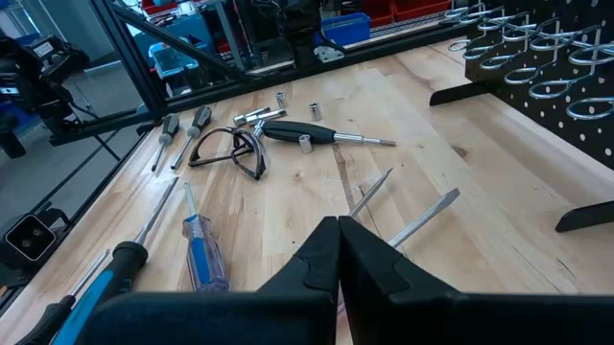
The distance from the fingertips to the silver shaft at [139, 240] is 291 mm.
Between the black-handled screwdriver at [286, 130] and the metal shaft at [176, 164], my fingertips are closest to the black-handled screwdriver.
